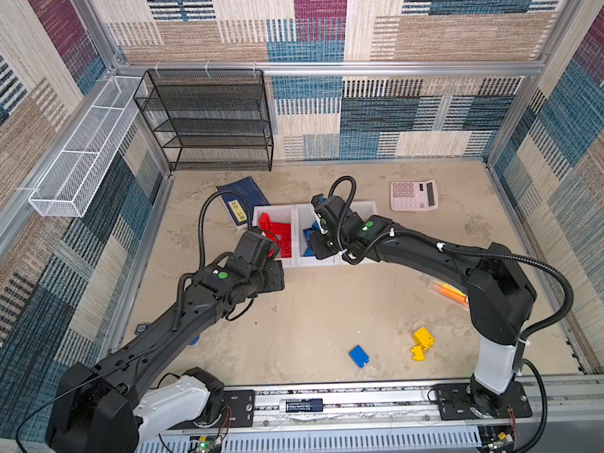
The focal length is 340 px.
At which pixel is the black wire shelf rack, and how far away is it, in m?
(203, 119), 1.114 m
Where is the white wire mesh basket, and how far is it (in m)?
(65, 189), 0.710 m
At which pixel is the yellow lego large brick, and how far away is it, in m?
(425, 340), 0.815 m
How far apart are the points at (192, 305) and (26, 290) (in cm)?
40.5
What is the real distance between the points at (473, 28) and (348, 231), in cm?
66.0
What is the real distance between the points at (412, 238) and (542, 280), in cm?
65.9
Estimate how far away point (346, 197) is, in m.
1.131
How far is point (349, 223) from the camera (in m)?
0.689
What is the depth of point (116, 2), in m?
0.826
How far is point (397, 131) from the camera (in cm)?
117.7
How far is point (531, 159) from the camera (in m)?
1.043
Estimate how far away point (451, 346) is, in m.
0.833
